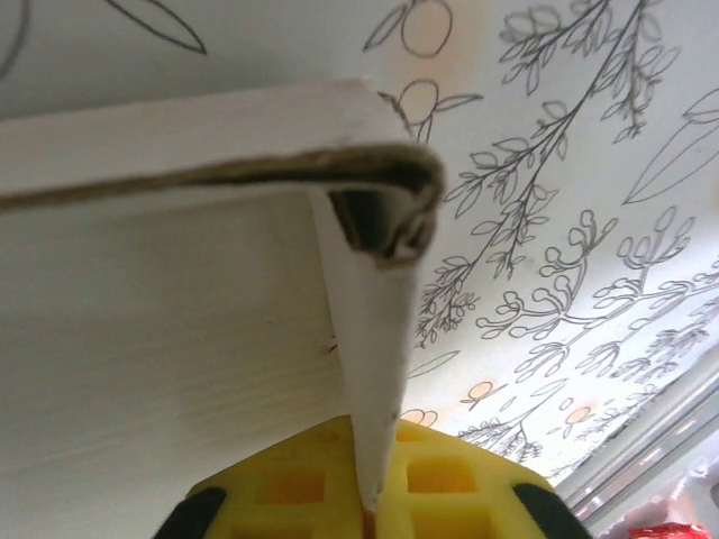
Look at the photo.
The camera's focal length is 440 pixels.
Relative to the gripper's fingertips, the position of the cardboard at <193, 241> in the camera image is higher.
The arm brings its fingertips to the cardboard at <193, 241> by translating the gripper 2.5 cm left, 4.9 cm up and 1.3 cm back.
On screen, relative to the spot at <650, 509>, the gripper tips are higher.
